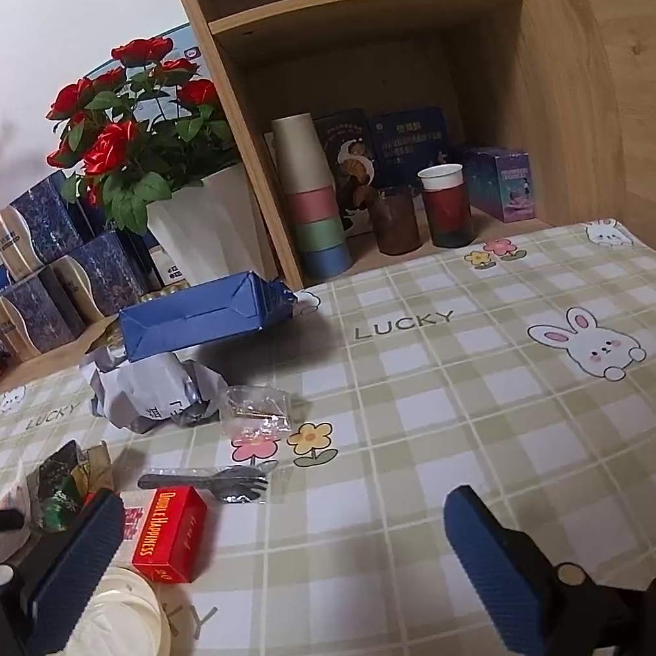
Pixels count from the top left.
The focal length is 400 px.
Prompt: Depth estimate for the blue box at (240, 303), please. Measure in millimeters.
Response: 281 millimeters or so.

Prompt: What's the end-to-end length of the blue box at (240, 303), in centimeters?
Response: That's around 14.2 centimeters.

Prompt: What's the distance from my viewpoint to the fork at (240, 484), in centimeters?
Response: Estimated at 25.0 centimeters.

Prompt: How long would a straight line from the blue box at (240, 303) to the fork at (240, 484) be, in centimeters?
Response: Close to 12.6 centimeters.

